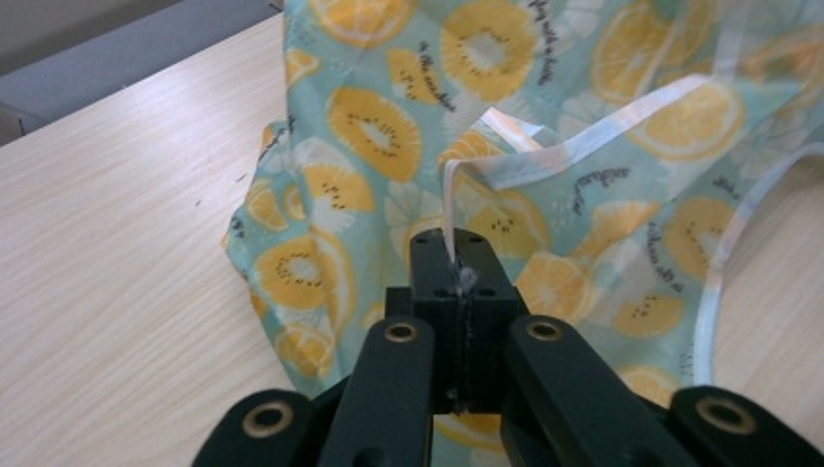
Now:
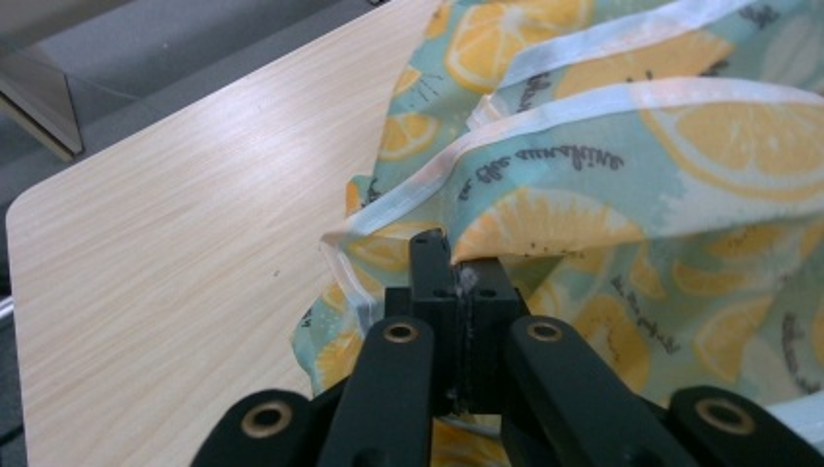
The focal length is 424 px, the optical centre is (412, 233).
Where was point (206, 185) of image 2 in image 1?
[138, 146]
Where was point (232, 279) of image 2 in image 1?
[157, 212]
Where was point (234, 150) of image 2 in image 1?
[165, 117]
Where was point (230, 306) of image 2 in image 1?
[154, 232]
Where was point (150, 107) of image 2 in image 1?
hidden
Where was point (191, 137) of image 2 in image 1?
[126, 111]
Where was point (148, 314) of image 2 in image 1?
[76, 247]
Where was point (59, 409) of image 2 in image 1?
out of view
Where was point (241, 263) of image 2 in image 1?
[167, 199]
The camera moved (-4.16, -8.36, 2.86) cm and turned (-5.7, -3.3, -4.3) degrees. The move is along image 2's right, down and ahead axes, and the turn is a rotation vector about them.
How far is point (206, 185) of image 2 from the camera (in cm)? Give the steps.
Match in image 1: (138, 146)
Lens distortion: small
Corrected for the turn = (138, 146) rotated by (5.7, 3.3, 4.3) degrees = (173, 85)
Shift in y = 85 - 185 = -100 px
Pixels from centre = 85 - 233 = -148 px
Depth = (focal length * move down - pixels from centre * move ahead) / shift = (424 * (-8.36) - (-148) * 2.86) / (-100) = (-3544.64 - (-423.28)) / (-100) = -3121.36 / (-100) = 31.2 cm
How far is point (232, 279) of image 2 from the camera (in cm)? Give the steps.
Match in image 1: (157, 212)
Lens distortion: small
Corrected for the turn = (157, 212) rotated by (5.7, 3.3, 4.3) degrees = (190, 153)
Shift in y = 153 - 279 = -126 px
Pixels from centre = 153 - 233 = -80 px
Depth = (focal length * move down - pixels from centre * move ahead) / shift = (424 * (-8.36) - (-80) * 2.86) / (-126) = (-3544.64 - (-228.8)) / (-126) = -3315.84 / (-126) = 26.3 cm
